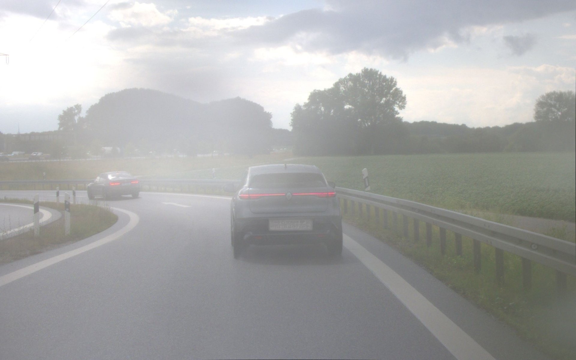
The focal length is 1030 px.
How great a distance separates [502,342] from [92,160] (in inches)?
703

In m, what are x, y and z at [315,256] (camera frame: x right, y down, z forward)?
(0.44, 1.19, 15.40)

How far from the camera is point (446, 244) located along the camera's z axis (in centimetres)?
1837

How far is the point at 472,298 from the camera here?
38.2 ft

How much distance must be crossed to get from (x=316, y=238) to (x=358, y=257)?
672mm

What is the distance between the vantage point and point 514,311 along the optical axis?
34.2 ft

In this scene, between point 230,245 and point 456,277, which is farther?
point 230,245

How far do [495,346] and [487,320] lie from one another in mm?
1120

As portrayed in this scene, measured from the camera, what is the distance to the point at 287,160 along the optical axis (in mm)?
15321

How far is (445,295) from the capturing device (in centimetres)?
1126

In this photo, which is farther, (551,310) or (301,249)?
(301,249)

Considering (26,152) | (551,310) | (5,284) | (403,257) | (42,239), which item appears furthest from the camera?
(26,152)

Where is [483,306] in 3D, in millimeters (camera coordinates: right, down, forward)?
(2087, 1374, 10891)

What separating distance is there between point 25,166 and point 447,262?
12910 millimetres

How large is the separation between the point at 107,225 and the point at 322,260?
513 inches

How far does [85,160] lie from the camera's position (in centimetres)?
2522

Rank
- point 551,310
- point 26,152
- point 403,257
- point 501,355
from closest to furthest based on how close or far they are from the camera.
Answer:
point 501,355
point 551,310
point 403,257
point 26,152

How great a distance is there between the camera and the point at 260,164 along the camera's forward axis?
1546 centimetres

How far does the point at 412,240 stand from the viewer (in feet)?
63.9

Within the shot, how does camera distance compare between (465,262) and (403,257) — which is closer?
(465,262)

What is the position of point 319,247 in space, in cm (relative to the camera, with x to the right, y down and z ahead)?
(50, 105, 1540)

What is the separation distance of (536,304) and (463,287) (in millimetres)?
1642

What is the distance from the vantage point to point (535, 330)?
9354 mm
